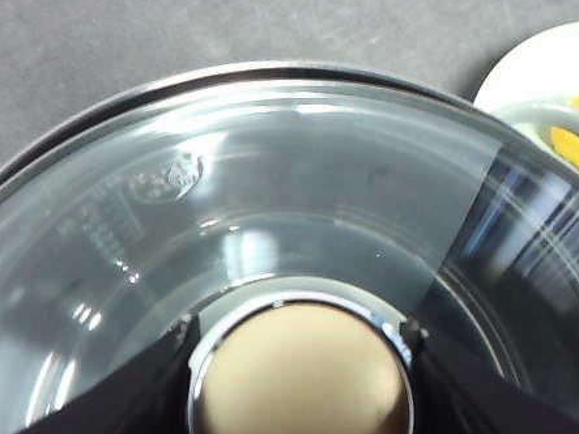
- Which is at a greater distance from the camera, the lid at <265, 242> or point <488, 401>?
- The lid at <265, 242>.
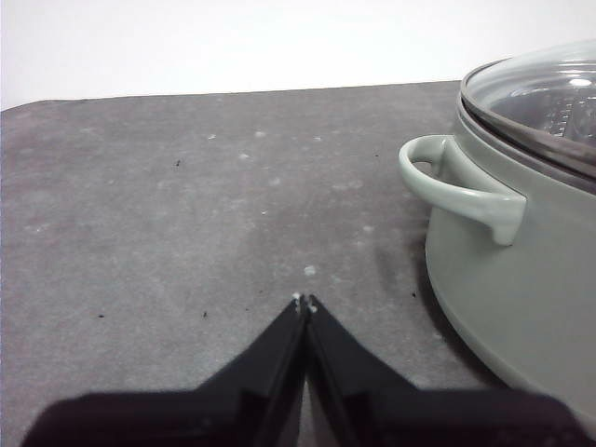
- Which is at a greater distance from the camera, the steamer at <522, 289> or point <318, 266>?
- Point <318, 266>.
